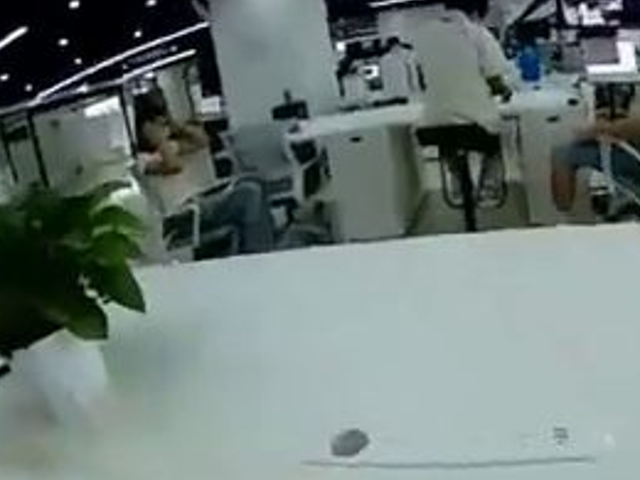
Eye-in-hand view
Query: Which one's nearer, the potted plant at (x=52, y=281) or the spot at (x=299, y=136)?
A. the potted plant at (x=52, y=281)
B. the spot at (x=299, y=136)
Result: A. the potted plant at (x=52, y=281)
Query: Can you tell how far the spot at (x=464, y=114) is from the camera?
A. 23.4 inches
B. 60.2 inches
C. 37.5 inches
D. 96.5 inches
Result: D. 96.5 inches
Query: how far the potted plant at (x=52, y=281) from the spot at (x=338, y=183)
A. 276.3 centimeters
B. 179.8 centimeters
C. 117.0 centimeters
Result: A. 276.3 centimeters
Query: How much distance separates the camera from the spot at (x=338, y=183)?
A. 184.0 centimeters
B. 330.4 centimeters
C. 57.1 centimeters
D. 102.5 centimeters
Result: B. 330.4 centimeters
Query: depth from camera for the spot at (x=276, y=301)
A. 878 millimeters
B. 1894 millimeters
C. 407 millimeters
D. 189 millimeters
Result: A. 878 millimeters
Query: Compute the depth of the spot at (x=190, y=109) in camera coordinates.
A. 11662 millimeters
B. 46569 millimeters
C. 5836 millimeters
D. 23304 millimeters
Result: C. 5836 millimeters
